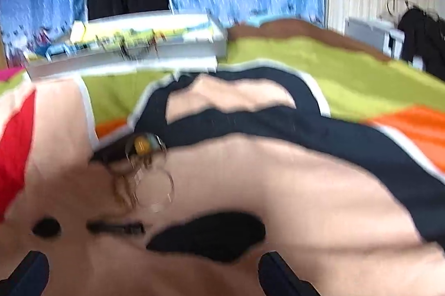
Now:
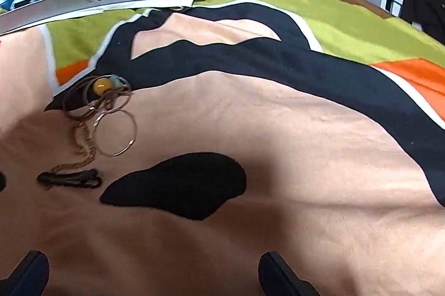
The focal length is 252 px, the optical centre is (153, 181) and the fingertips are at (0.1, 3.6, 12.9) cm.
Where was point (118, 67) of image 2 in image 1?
[155, 128]
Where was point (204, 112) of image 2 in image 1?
[231, 172]
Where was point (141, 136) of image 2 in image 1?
[177, 193]
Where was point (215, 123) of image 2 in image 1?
[240, 182]
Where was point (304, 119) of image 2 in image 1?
[313, 179]
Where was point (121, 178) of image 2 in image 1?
[163, 230]
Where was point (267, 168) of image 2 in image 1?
[282, 220]
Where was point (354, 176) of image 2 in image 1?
[352, 223]
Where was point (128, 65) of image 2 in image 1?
[163, 126]
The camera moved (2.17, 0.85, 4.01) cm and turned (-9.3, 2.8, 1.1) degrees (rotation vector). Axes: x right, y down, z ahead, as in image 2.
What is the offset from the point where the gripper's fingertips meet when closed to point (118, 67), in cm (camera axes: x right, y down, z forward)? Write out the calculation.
In image 1: (155, 128)
Lens distortion: too large to triangulate
Estimated depth ≈ 24.1 cm
Right of the camera ≈ -3.6 cm
Down from the camera ≈ -11.9 cm
Offset = (right, down, depth) - fingertips = (-3.6, -11.9, 24.1) - (0.1, 3.6, 12.9) = (-3.7, -15.5, 11.2) cm
Would the fingertips close on that exact spot? no
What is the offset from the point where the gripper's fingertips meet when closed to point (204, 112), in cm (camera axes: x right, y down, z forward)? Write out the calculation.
In image 1: (231, 172)
Lens distortion: too large to triangulate
Estimated depth ≈ 19.5 cm
Right of the camera ≈ 4.1 cm
Down from the camera ≈ -5.6 cm
Offset = (right, down, depth) - fingertips = (4.1, -5.6, 19.5) - (0.1, 3.6, 12.9) = (4.0, -9.2, 6.6) cm
Would the fingertips close on that exact spot? no
